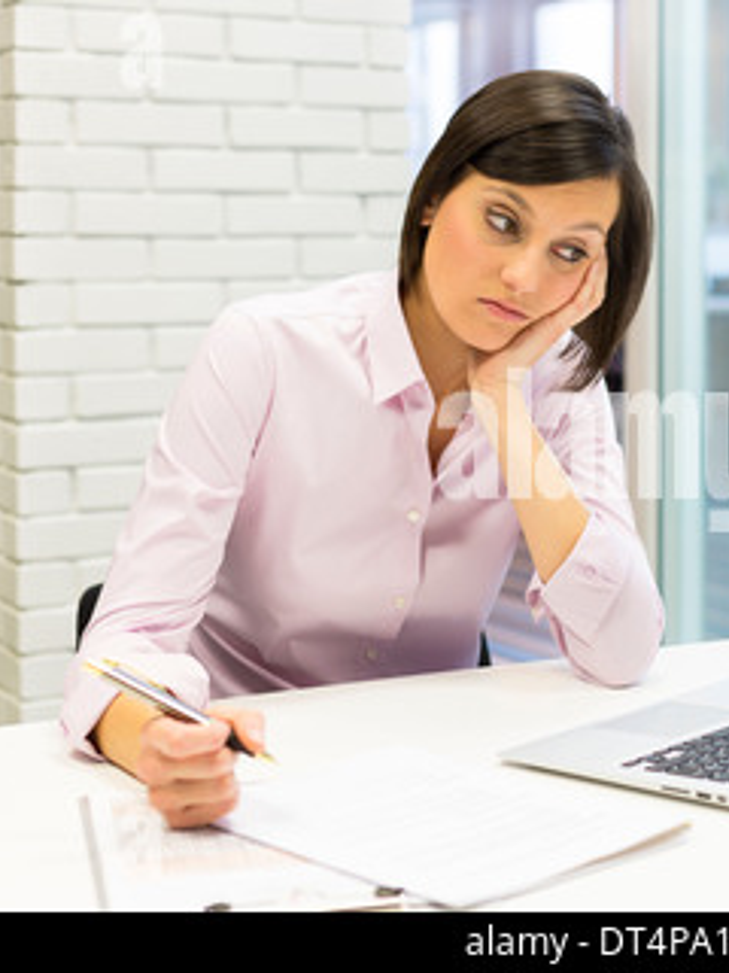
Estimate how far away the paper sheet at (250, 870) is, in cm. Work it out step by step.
Edges: (94, 894), (400, 896)
Real span ≈ 19.1 cm
Apparent span = sqrt((400 - 94)^2 + (896 - 894)^2) = 306 px
Focal length ≈ 1820 px
Depth = focal length * real span / apparent span = 1820 * 19.1 / 306 = 113.6 cm
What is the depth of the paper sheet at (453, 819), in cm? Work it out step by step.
Edges: (222, 822), (684, 827)
Real span ≈ 31.4 cm
Apparent span = sqrt((684 - 222)^2 + (827 - 822)^2) = 462 px
Depth = focal length * real span / apparent span = 1820 * 31.4 / 462 = 123.7 cm
